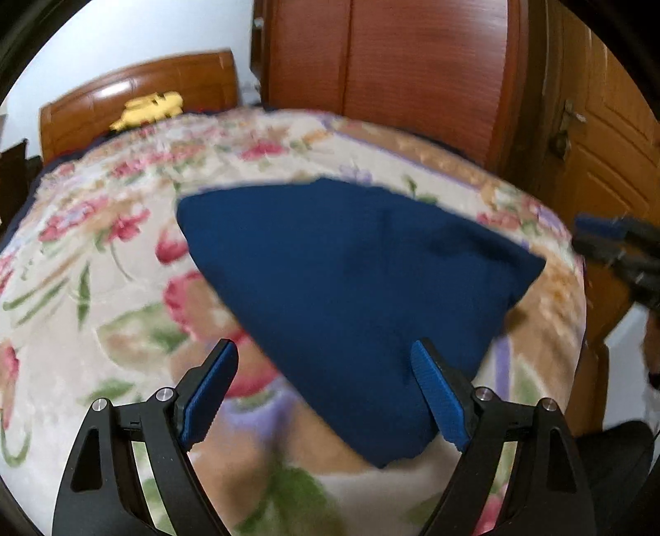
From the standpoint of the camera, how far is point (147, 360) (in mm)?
169

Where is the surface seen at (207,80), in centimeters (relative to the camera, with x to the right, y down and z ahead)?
(-76.9, -130.2, 118.0)

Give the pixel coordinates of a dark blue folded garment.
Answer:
(350,280)

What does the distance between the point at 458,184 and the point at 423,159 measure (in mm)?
120

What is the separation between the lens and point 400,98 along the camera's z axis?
0.696 meters

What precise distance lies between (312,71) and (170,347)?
1.278 metres

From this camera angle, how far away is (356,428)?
4.71 inches

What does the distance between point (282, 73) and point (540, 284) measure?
59.43 inches

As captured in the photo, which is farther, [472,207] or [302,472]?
[472,207]

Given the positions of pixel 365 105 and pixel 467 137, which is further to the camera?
pixel 365 105

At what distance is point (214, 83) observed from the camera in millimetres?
1226

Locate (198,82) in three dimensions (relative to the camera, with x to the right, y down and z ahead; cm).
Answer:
(-81.8, -127.3, 114.6)

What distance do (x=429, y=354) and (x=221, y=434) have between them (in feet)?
0.450

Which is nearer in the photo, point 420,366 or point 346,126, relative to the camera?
point 420,366

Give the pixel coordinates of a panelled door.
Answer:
(598, 144)

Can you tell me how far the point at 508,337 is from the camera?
0.191 meters

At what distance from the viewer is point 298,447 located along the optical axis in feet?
0.434

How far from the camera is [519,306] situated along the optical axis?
21.6cm

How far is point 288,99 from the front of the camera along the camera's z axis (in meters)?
1.140
